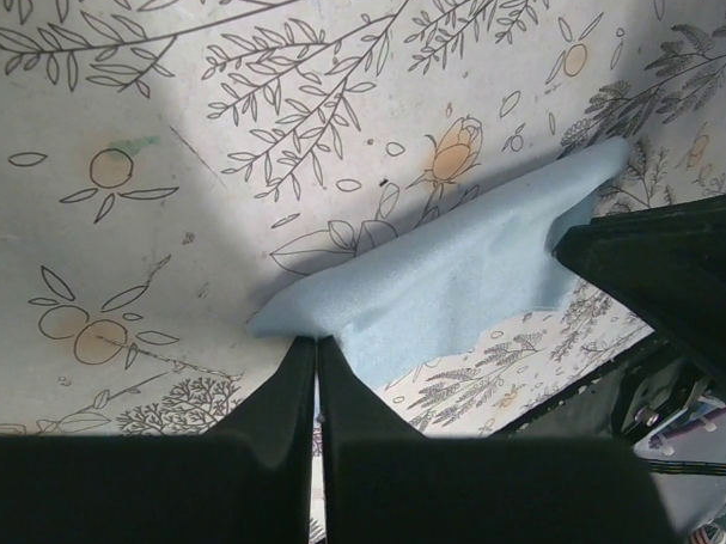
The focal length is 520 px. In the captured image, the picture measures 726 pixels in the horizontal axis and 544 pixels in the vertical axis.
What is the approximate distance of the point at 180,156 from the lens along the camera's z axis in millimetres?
105

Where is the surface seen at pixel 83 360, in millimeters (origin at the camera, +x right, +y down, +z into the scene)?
(-65, 21, 115)

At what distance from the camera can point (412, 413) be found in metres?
0.202

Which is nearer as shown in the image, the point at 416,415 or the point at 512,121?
the point at 512,121

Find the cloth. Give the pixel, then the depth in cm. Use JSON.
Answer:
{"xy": [450, 276], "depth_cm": 16.2}

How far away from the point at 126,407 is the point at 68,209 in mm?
56

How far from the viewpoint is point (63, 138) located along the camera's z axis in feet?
0.299

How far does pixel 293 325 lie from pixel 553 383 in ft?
0.552

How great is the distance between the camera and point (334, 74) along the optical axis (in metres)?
0.115

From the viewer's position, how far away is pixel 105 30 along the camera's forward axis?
0.087 meters

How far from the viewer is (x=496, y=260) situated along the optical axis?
173 millimetres

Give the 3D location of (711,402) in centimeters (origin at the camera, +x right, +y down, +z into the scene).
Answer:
(26.3, 9.9, 40.6)

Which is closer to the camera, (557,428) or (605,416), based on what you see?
(557,428)

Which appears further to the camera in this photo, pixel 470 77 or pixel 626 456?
pixel 470 77

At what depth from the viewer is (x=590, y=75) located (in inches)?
6.38

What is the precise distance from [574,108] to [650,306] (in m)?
0.071

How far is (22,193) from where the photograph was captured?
0.091 metres

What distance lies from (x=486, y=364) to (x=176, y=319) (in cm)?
13.5
